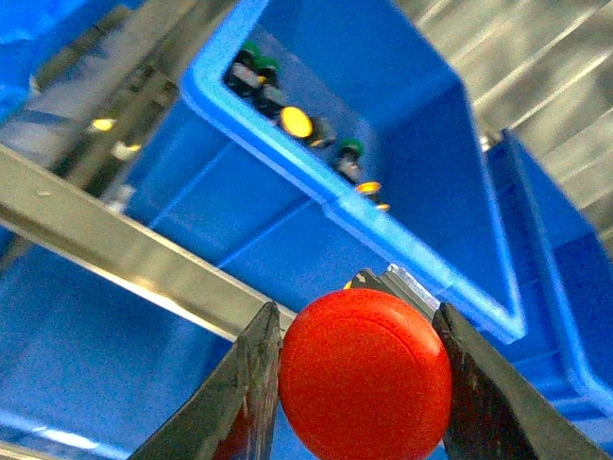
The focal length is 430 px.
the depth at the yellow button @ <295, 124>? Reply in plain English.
The camera is 22 inches from the yellow button @ <295, 124>.
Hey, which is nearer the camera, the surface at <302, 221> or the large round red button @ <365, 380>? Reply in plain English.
That's the large round red button @ <365, 380>.
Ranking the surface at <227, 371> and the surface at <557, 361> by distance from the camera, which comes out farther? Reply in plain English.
The more distant is the surface at <557, 361>.
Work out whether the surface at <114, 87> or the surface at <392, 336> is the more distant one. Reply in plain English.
My answer is the surface at <114, 87>.
